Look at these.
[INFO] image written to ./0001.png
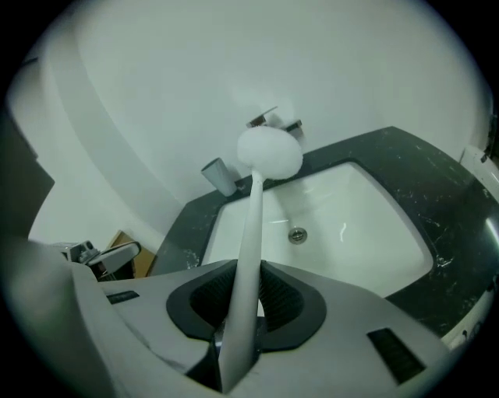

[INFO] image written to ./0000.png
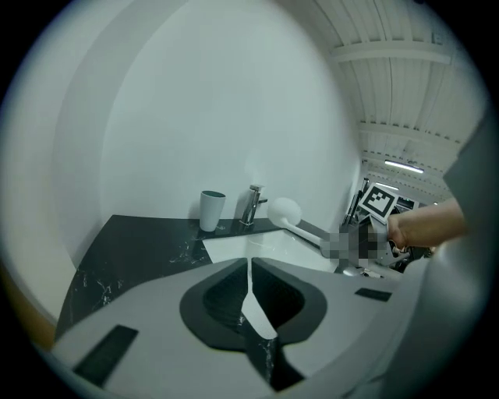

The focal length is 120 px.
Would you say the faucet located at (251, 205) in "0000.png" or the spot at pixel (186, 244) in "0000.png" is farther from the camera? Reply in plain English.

The faucet located at (251, 205) in "0000.png" is more distant.

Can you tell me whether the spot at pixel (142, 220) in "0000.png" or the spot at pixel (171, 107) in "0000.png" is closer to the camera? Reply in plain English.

Looks like the spot at pixel (171, 107) in "0000.png".

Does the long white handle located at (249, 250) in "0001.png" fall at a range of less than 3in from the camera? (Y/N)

N.

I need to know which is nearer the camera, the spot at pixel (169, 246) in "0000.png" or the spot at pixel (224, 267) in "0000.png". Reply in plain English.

Going with the spot at pixel (224, 267) in "0000.png".

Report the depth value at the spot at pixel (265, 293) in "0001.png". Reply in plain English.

The camera is 3in from the spot at pixel (265, 293) in "0001.png".

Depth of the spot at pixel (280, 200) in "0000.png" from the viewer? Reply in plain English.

Roughly 14in.

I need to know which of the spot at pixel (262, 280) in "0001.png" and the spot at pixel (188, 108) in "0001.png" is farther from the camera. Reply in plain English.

The more distant is the spot at pixel (188, 108) in "0001.png".

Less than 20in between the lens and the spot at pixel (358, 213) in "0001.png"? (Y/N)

Y.

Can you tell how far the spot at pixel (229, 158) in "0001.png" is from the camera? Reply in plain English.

17in, roughly.

